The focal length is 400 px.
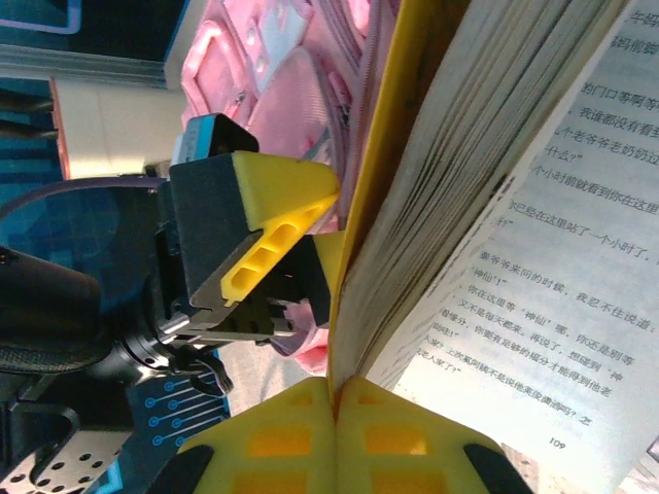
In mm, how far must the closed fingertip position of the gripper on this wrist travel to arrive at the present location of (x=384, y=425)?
24

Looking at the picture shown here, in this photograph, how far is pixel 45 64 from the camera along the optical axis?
2.391 ft

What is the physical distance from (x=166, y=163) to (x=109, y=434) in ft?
1.457

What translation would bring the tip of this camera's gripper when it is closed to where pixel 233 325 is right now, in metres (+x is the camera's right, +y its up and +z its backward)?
(-0.047, 0.000, -0.096)

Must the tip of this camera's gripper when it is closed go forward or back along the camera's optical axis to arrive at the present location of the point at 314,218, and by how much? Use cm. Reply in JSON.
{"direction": "forward", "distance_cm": 6.2}

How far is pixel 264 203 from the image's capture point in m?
0.142

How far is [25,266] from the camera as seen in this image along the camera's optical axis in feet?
0.623

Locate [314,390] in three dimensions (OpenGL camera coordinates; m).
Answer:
(-0.003, -0.029, -0.083)

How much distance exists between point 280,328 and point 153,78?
30.67 inches

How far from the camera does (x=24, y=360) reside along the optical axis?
7.31 inches

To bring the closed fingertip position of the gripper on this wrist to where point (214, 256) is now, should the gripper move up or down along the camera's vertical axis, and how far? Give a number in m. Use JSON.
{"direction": "up", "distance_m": 0.033}

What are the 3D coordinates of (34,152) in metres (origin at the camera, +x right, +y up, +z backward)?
(-0.536, 0.178, -0.720)

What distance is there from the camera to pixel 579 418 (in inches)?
8.61

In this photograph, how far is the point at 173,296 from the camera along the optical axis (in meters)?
0.164

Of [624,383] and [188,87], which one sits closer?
[624,383]

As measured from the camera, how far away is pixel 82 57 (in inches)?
29.86

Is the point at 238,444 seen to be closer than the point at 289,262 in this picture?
Yes

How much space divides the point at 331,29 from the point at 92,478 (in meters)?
0.325

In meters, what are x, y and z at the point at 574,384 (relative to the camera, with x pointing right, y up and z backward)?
(0.134, -0.074, -0.220)

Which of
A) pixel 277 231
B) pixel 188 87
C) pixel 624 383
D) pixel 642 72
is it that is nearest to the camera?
pixel 277 231

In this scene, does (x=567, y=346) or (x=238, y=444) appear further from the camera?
(x=567, y=346)

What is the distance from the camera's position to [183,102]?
61.3 cm

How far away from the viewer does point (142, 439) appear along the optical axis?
74.9 centimetres

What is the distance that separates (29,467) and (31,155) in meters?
0.693

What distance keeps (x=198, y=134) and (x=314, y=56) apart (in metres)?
0.143

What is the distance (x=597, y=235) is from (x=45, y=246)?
32.14 inches

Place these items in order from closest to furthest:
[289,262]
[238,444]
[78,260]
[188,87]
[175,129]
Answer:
1. [238,444]
2. [289,262]
3. [188,87]
4. [175,129]
5. [78,260]
